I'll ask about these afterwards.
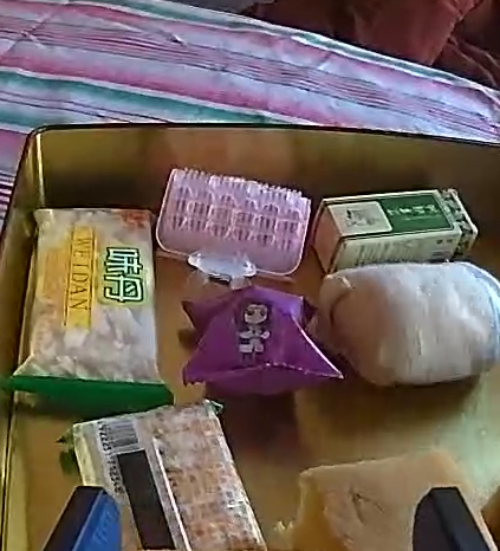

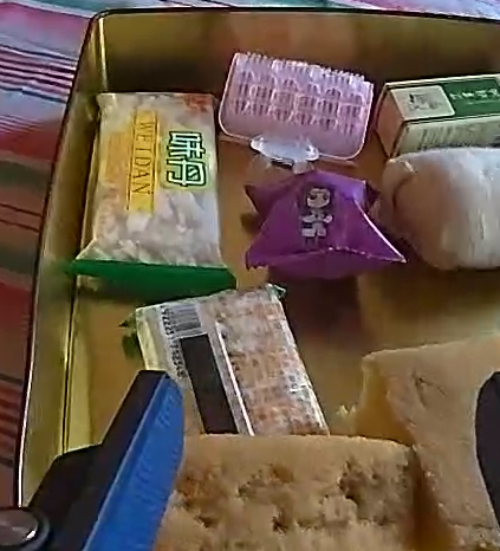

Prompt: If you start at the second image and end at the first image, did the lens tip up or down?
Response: up

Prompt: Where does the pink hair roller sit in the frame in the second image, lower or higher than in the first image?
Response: higher

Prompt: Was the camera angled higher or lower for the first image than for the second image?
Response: higher

